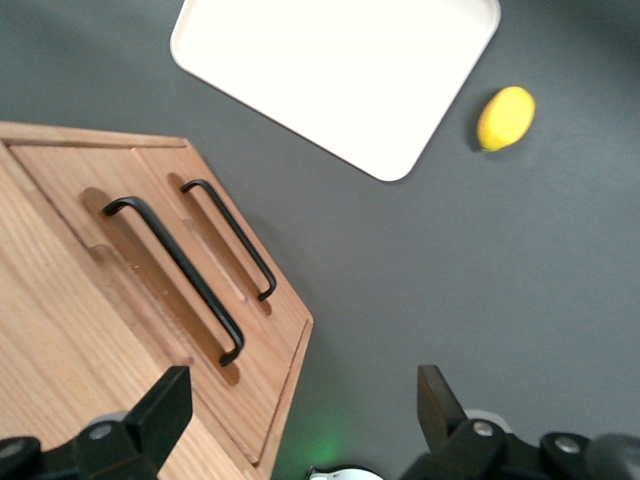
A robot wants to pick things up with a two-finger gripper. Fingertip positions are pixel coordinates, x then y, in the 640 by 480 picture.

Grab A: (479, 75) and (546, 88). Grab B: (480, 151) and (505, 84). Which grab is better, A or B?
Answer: B

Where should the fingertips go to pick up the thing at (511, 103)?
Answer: [[471, 109], [532, 125]]

